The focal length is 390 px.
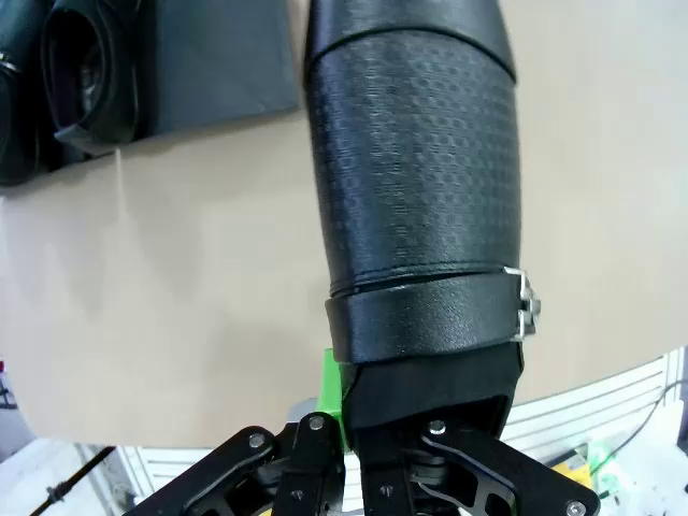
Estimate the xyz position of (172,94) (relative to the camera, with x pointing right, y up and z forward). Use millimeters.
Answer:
(-157, 154, 304)

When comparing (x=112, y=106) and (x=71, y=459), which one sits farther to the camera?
(x=71, y=459)

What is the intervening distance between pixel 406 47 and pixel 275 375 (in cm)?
36.5

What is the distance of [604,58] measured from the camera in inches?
13.96

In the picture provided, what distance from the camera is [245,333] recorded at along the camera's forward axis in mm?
396

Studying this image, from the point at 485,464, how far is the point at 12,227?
0.587 m

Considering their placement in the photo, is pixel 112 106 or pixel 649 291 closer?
pixel 112 106

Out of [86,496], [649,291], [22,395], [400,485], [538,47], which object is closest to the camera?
[400,485]

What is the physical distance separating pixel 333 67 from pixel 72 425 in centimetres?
56.5

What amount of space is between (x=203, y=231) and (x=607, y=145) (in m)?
0.463

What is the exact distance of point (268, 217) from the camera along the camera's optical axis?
1.258 ft

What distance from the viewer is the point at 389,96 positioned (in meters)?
0.096

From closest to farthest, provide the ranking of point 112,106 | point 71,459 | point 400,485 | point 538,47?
1. point 400,485
2. point 112,106
3. point 538,47
4. point 71,459

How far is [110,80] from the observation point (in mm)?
237

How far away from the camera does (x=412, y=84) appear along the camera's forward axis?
0.095 meters

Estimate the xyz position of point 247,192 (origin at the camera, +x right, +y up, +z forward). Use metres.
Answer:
(-0.100, 0.072, 0.381)

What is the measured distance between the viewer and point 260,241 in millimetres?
386

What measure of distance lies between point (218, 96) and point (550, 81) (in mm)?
349

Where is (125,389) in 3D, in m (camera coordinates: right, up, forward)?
(-0.270, -0.152, 0.406)

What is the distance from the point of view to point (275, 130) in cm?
37.4

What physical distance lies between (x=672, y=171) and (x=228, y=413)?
624mm

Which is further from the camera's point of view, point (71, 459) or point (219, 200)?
point (71, 459)

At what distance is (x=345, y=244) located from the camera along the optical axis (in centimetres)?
10.6
